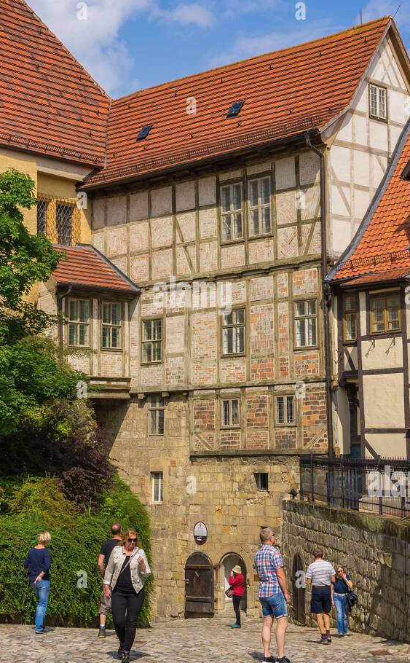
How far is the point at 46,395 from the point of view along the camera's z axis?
69.4ft

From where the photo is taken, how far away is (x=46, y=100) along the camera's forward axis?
104ft

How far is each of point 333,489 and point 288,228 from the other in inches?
275

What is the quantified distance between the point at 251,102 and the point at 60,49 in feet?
24.3

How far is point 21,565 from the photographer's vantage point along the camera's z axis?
17787 millimetres

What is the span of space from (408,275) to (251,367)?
5108mm

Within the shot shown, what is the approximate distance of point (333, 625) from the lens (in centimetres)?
1966

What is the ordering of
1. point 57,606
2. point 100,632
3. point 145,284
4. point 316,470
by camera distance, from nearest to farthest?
point 100,632 < point 57,606 < point 316,470 < point 145,284

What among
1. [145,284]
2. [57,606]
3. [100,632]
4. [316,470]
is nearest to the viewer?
[100,632]

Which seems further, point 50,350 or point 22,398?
point 50,350

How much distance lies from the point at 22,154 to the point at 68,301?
161 inches

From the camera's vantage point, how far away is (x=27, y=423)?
23511 millimetres

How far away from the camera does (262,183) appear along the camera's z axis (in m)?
27.4

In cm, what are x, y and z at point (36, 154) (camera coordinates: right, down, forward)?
(-438, -461, 2953)

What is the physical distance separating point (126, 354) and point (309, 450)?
6370mm

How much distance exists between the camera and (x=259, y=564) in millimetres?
13269

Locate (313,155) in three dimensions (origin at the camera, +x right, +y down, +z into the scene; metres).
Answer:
(2.52, -4.08, 26.40)

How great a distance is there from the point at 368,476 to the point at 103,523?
17.0 feet

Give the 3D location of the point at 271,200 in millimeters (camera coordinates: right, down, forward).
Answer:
(1592, -3107, 27046)

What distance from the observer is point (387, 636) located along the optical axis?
17.5 metres

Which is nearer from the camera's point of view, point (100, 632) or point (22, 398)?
point (100, 632)

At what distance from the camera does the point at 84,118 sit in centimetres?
3261

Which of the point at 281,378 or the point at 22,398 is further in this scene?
the point at 281,378
